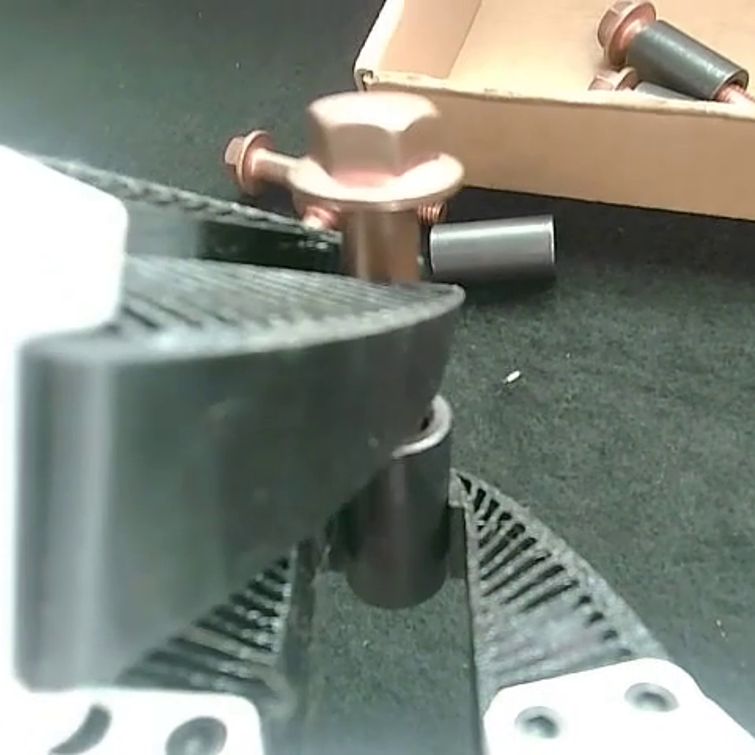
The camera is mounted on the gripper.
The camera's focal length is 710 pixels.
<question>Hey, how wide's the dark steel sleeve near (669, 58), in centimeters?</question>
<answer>1.6</answer>
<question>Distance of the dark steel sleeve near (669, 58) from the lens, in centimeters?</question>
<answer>21.8</answer>
